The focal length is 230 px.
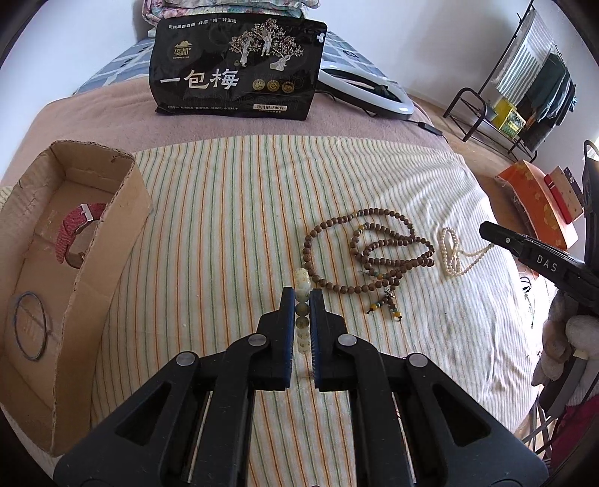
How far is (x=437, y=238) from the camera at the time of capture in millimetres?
252

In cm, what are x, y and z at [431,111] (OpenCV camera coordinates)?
(103.4, -98.7, 142.1)

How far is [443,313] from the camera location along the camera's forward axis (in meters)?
0.20

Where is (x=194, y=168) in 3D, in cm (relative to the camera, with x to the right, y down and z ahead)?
(-11.3, -7.2, 22.0)

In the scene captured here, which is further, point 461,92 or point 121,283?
point 461,92

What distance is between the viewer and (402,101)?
424mm

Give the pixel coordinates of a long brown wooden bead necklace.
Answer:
(371, 255)

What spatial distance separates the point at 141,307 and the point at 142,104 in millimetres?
329

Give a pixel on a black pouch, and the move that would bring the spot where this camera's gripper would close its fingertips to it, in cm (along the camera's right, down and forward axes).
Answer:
(240, 71), offset (-8.0, -25.3, 11.1)

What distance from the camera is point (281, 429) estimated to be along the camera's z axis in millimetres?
126

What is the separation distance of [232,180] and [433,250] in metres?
0.23

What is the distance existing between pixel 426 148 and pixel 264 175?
309 mm

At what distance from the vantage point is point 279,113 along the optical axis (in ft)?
0.96

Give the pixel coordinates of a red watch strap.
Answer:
(75, 226)

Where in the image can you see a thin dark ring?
(28, 326)

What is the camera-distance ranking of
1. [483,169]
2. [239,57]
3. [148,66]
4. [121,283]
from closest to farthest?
[121,283]
[239,57]
[148,66]
[483,169]

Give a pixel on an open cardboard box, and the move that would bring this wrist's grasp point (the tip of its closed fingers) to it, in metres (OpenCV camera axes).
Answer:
(112, 240), offset (-0.136, -0.032, -0.004)

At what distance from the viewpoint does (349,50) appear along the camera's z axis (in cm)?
76.4

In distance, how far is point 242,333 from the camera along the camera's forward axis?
0.16 m

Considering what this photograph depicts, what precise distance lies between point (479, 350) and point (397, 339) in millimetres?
132

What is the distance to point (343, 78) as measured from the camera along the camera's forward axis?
1.501 feet

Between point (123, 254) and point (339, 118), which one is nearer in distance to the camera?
point (123, 254)

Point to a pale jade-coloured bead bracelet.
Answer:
(301,285)
